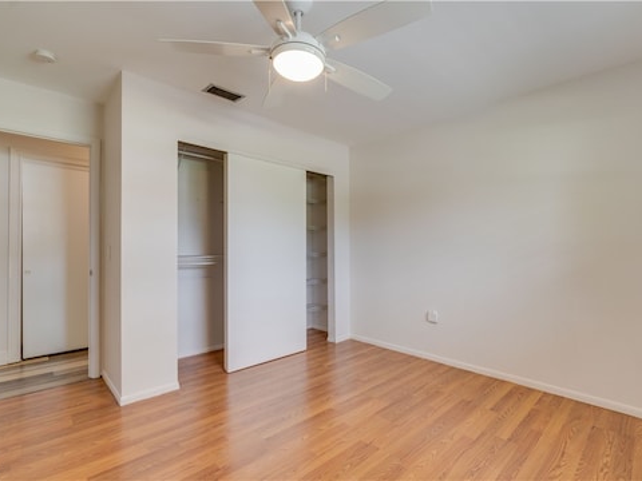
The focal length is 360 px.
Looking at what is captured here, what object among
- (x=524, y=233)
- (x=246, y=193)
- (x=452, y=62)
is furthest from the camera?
(x=246, y=193)

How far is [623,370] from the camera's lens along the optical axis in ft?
7.51

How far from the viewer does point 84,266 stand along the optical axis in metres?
3.98

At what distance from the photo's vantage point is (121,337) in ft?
8.68

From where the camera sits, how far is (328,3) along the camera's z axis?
70.3 inches

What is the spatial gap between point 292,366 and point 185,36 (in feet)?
8.96

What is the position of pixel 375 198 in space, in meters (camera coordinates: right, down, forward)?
(0.63, -0.48, 4.03)

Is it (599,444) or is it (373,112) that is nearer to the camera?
(599,444)

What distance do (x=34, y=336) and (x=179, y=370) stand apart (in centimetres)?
162

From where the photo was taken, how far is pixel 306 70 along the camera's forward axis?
1.65 meters

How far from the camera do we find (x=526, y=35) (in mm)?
2016

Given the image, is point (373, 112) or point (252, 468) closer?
point (252, 468)

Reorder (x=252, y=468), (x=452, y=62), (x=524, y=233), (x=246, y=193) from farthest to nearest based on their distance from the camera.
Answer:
(x=246, y=193), (x=524, y=233), (x=452, y=62), (x=252, y=468)

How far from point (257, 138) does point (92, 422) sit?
8.32ft

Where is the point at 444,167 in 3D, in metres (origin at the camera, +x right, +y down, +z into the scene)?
(1.21, -0.71, 3.37)

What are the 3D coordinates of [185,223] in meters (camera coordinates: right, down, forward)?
(-1.37, -0.17, 3.76)

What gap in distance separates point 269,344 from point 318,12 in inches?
111

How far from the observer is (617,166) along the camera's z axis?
2.32 metres

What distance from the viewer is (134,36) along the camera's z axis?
219 cm

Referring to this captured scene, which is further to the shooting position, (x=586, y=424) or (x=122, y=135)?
(x=122, y=135)

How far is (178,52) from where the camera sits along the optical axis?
7.69 feet

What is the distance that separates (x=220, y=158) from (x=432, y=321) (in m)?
2.68

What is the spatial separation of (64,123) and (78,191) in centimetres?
115
